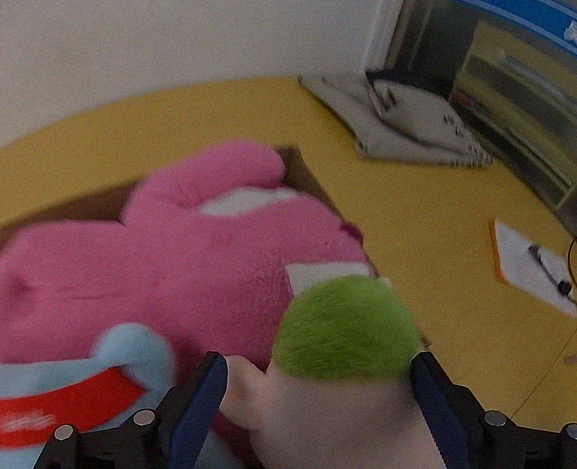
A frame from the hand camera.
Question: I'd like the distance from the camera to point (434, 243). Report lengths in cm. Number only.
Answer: 33.2

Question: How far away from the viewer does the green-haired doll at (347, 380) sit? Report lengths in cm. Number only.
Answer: 8.5

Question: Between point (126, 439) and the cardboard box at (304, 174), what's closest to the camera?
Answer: point (126, 439)

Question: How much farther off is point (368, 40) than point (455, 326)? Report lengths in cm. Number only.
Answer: 42.4

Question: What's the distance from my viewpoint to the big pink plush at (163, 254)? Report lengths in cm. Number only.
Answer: 14.8

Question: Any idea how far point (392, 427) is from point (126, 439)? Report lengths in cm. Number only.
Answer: 8.2

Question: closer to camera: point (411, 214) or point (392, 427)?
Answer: point (392, 427)

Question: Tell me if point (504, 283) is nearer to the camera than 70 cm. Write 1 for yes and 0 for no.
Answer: 1

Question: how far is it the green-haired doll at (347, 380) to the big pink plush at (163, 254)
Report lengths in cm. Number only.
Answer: 11.0

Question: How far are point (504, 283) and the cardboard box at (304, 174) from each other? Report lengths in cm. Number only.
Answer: 28.0

